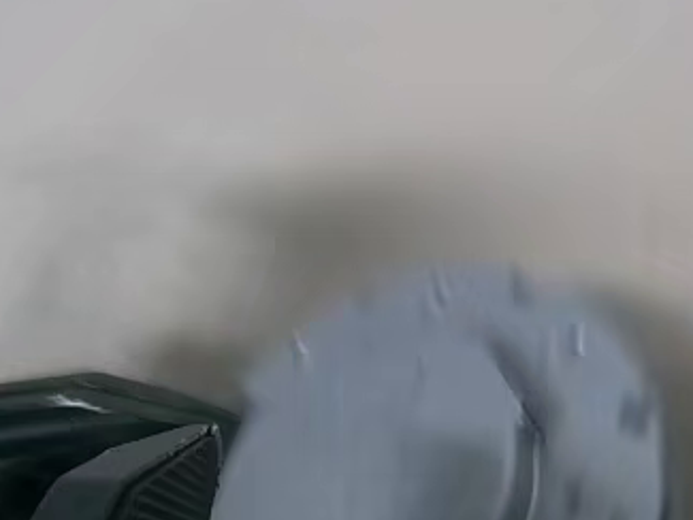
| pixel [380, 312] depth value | 15 cm |
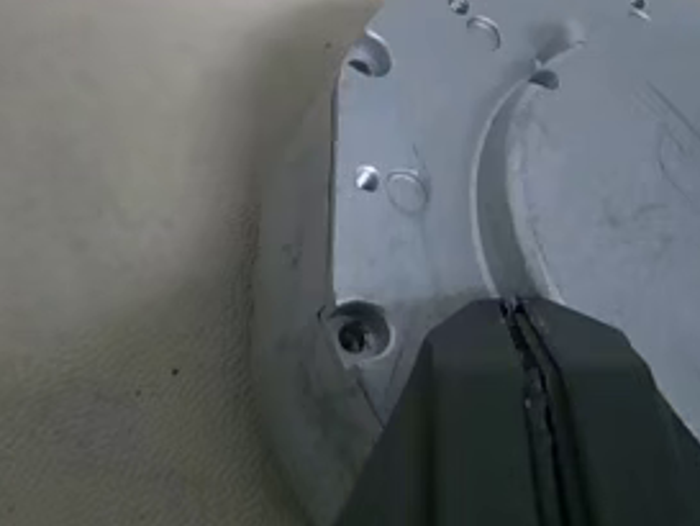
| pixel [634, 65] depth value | 13 cm |
